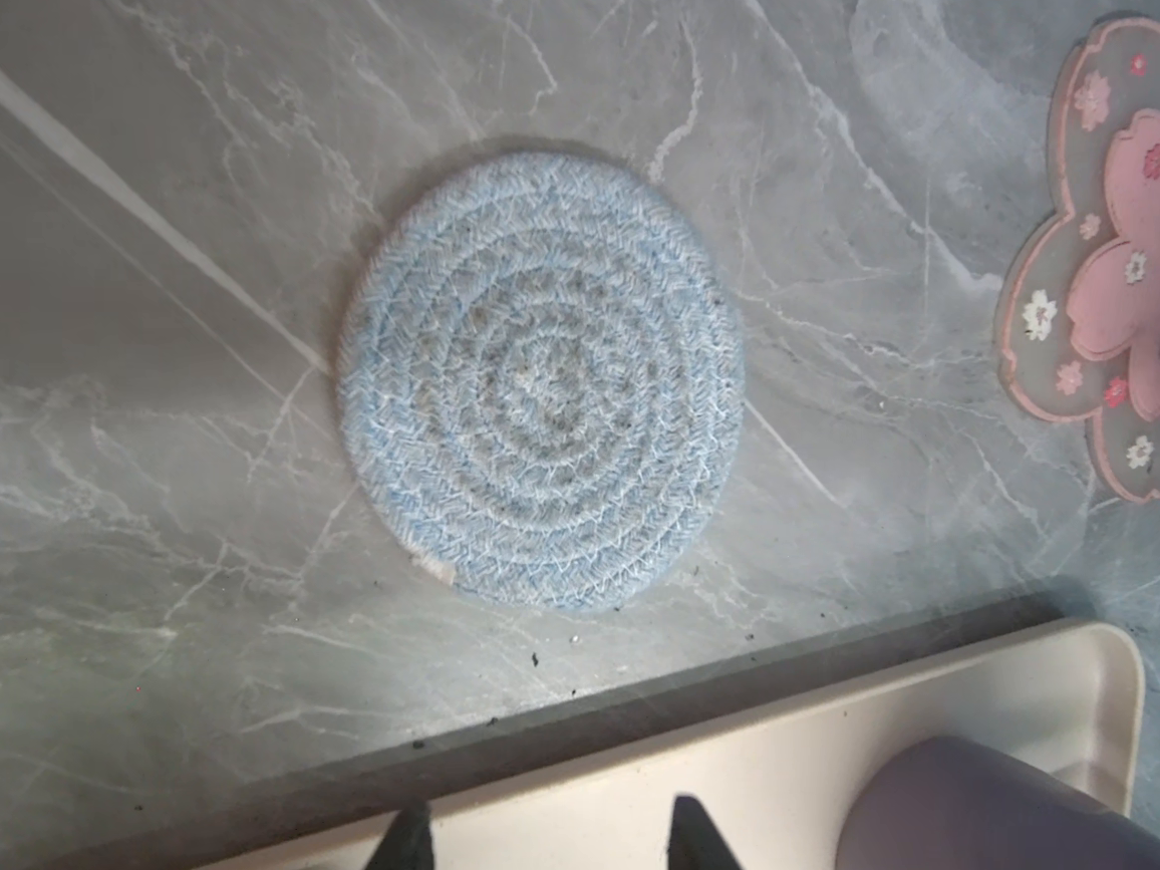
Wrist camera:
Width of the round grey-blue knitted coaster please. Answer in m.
0.104 metres
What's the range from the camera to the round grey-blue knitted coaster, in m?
0.165 metres
